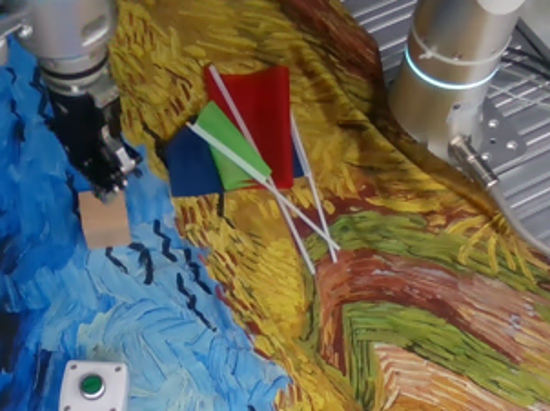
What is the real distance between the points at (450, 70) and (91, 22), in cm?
51.5
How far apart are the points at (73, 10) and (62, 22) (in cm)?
1.5
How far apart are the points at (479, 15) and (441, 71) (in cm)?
10.4
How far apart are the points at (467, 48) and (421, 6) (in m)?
0.078
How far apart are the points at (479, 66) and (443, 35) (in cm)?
6.9
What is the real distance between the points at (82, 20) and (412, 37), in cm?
51.5
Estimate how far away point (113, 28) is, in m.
0.766
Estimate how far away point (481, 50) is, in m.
1.026
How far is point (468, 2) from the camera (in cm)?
96.5
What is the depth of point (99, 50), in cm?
76.2
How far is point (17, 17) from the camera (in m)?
0.727
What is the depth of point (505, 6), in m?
0.968
